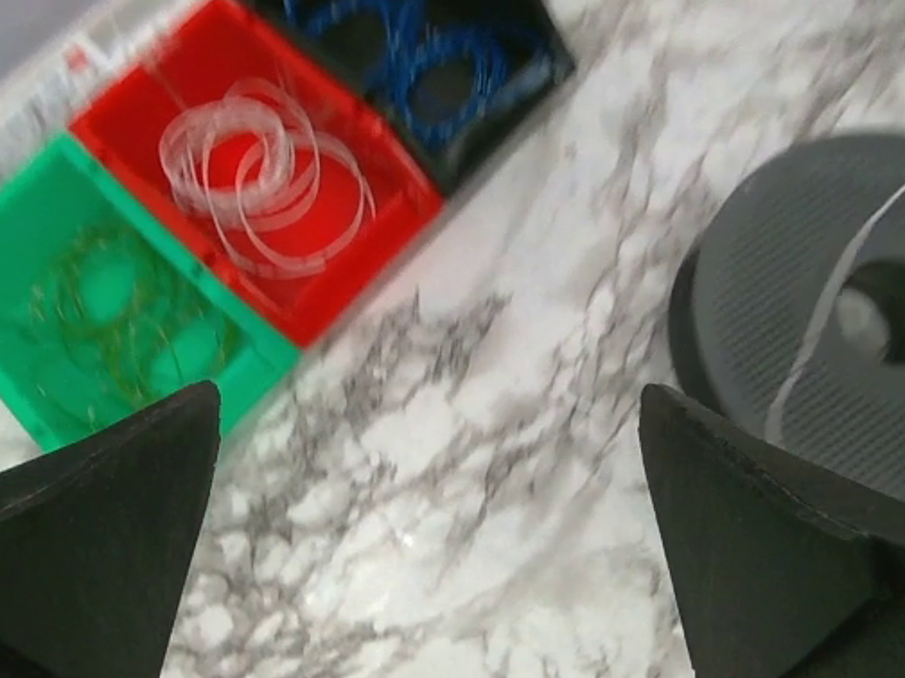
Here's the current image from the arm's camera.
Input: Quick check: fingertips to the marble, along the approach axis, how far? (Unit: inches)
Output: 2.8 inches.
Input: Should you shift left or right to be lined up with the marble?
Output: Left.
